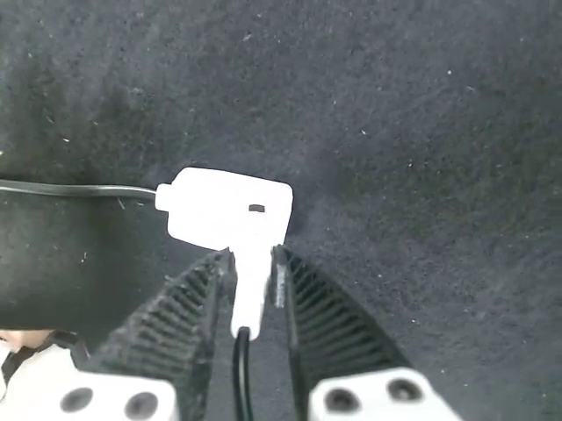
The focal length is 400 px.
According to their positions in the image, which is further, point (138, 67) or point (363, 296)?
point (363, 296)

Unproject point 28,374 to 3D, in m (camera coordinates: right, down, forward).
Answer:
(-0.133, 0.091, 0.215)

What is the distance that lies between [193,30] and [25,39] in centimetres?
6.3

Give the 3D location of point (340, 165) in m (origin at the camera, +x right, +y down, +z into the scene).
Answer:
(0.027, -0.017, 0.166)

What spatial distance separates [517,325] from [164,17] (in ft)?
0.697

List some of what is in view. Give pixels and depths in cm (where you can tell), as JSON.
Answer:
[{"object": "white plug", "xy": [249, 295]}, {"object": "white socket block", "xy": [226, 210], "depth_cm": 15.6}]

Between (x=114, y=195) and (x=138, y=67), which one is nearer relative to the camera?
(x=138, y=67)

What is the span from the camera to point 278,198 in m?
0.158

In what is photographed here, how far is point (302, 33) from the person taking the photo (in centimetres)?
14.3

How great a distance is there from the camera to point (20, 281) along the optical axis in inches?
8.02

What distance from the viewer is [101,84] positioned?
0.506ft

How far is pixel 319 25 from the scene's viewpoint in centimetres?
14.2

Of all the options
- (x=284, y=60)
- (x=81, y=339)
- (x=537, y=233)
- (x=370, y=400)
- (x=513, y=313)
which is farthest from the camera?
(x=81, y=339)

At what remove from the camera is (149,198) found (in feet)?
0.583

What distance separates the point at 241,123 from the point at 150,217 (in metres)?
0.063

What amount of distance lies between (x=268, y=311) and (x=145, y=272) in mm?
65

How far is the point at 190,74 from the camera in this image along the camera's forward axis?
151 millimetres

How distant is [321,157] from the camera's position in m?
0.165
